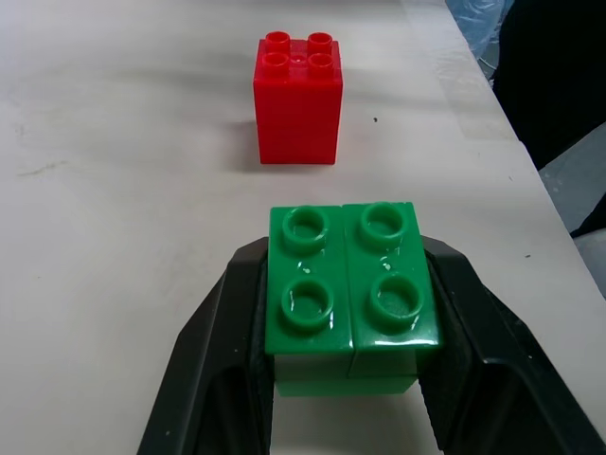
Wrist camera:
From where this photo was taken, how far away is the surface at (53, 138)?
Approximately 16cm.
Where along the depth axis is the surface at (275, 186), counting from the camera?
The camera is 14cm from the surface at (275, 186).
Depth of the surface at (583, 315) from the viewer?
It's 11cm away.
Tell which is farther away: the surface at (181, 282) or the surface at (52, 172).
The surface at (52, 172) is further.
